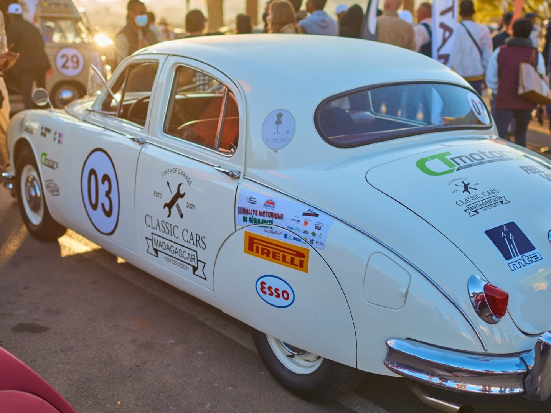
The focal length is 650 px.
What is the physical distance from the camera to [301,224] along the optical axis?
3033 mm

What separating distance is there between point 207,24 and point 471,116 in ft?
65.0

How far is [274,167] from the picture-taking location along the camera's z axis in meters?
3.33

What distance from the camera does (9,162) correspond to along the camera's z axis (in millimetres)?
6086

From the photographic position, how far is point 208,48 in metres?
4.02

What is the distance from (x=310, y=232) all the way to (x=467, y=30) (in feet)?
22.1

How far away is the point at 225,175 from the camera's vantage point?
351cm

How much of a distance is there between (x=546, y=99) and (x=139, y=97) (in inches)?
200

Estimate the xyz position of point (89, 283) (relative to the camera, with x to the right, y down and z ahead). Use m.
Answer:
(-1.39, 0.57, 4.89)

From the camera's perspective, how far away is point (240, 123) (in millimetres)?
3541

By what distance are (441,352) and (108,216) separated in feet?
8.44

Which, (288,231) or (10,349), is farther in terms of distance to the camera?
(10,349)

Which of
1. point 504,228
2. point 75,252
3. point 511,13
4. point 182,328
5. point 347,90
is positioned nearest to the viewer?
point 504,228

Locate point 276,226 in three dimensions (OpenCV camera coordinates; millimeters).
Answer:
(7, 94, 3128)

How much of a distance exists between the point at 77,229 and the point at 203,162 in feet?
5.61

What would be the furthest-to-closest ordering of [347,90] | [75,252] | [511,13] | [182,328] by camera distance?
1. [511,13]
2. [75,252]
3. [182,328]
4. [347,90]

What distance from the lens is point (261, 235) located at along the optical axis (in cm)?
320

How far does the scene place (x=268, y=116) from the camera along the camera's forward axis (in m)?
3.45

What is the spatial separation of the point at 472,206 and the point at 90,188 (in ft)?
8.94

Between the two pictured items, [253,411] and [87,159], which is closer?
[253,411]

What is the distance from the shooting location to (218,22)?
20.5 m

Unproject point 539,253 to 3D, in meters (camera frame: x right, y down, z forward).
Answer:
(1.16, 0.21, 2.85)

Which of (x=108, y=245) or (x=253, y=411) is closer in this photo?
(x=253, y=411)
